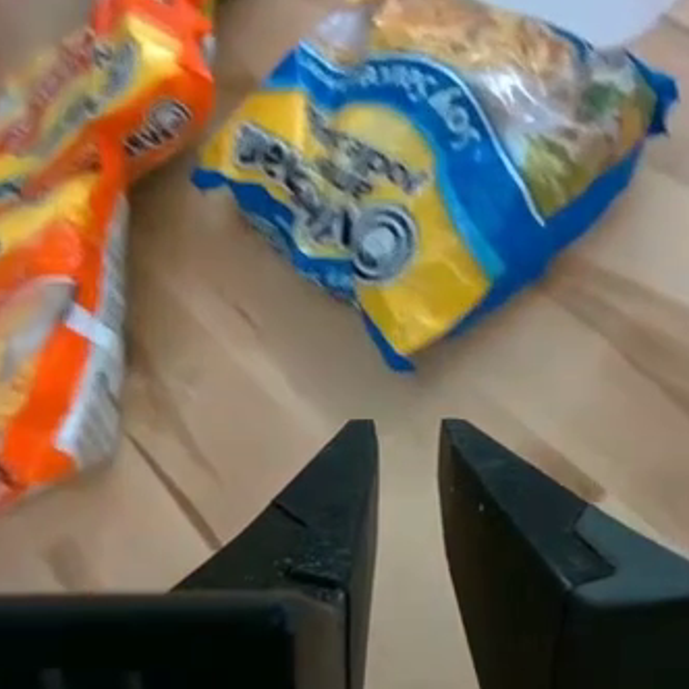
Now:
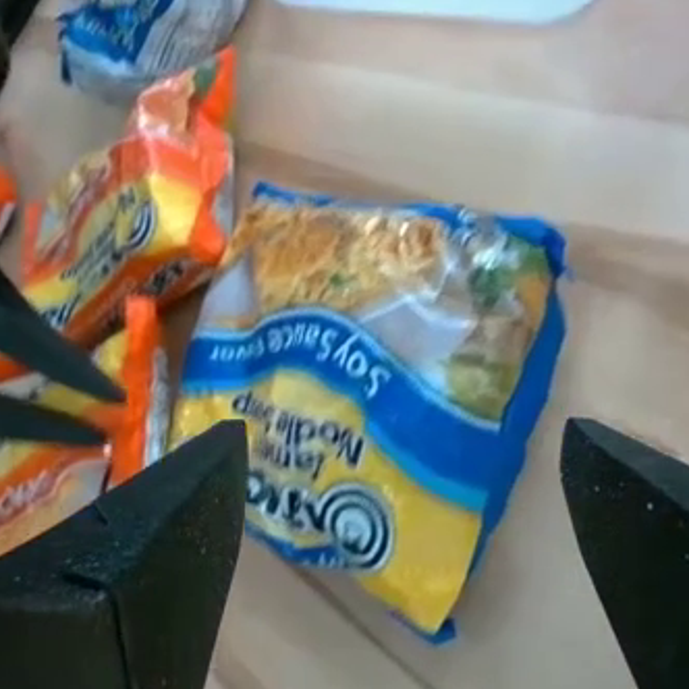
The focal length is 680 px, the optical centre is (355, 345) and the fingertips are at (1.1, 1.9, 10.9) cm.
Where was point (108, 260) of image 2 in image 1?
[79, 123]
